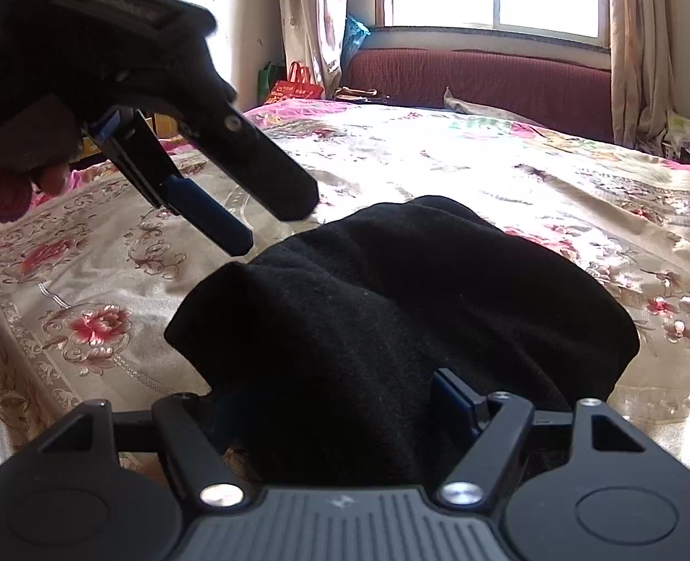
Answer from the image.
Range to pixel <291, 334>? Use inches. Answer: Close to 5.3 in.
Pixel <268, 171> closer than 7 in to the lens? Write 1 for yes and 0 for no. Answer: 1
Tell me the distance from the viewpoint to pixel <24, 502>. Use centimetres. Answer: Pixel <24, 502> sits about 4.3 cm away.
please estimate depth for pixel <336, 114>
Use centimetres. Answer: 120.2 cm, roughly.
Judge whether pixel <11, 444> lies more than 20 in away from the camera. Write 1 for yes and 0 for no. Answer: 0
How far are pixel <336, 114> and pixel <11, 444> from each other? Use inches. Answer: The distance is about 47.7 in.
